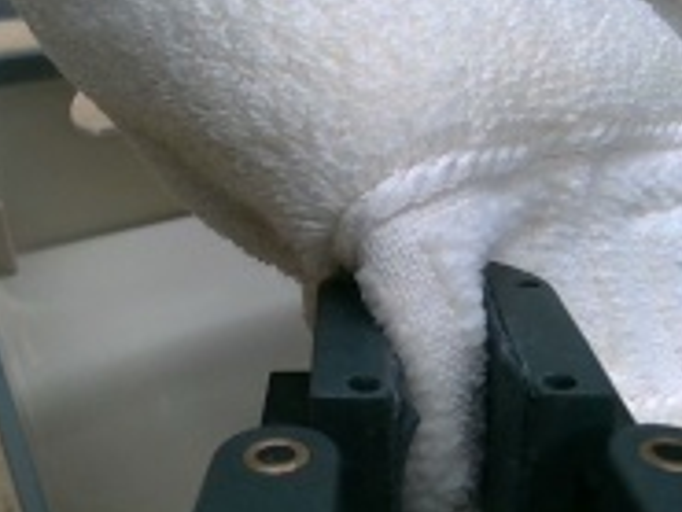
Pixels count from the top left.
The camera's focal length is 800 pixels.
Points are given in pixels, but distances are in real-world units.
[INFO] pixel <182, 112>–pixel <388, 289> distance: 33 millimetres
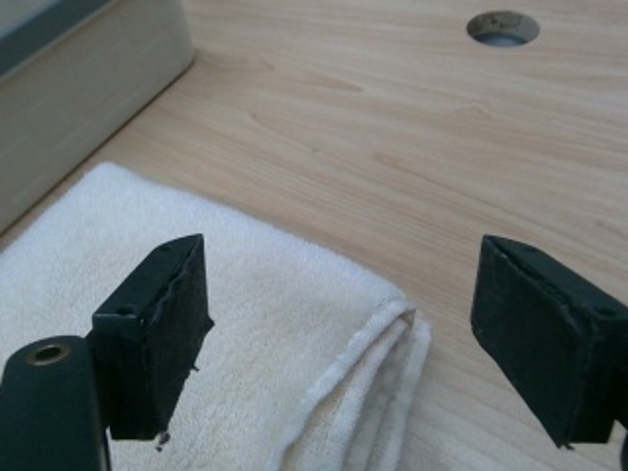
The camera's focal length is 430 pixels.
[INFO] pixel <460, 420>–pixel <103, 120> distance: 263 millimetres
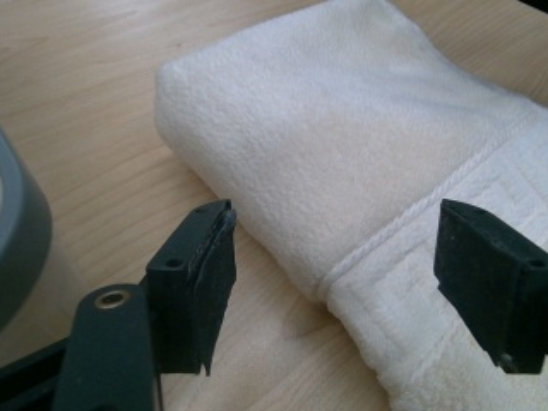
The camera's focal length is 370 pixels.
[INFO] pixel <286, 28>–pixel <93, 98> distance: 134 millimetres
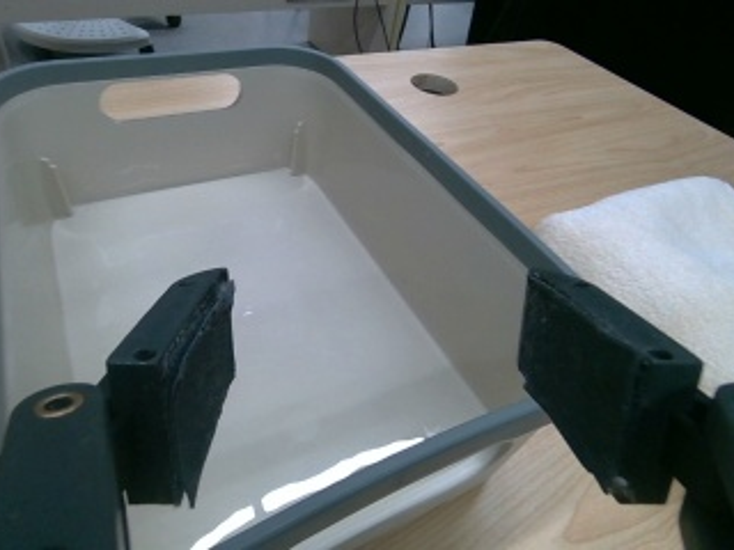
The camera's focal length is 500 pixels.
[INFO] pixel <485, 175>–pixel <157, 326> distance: 365 millimetres
